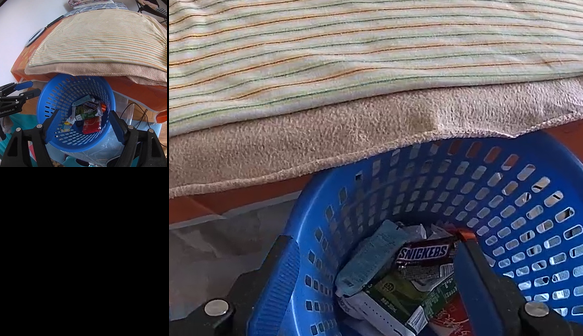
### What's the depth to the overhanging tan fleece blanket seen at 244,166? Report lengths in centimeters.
around 15.2 cm

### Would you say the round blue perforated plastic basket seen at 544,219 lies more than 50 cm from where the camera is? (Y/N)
N

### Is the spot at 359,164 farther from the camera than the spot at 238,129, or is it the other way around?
the spot at 359,164

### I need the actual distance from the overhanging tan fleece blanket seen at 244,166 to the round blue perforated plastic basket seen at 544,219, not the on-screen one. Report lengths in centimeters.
around 26.1 cm

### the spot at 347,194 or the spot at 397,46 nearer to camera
the spot at 397,46

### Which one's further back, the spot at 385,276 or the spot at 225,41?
the spot at 385,276

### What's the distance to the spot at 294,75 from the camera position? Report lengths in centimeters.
around 16.2 cm

